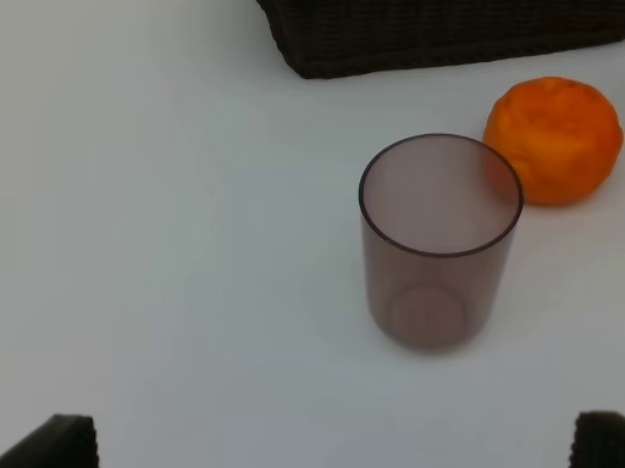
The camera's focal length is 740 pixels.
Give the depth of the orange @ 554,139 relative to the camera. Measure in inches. 16.3 inches.
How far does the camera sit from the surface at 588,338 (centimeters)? 39.4 centimeters.
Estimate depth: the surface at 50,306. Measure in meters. 0.424 meters.
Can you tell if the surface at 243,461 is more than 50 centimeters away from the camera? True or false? False.
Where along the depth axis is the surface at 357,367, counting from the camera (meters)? 0.392 meters.
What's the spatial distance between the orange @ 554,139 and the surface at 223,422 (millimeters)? 235 millimeters.
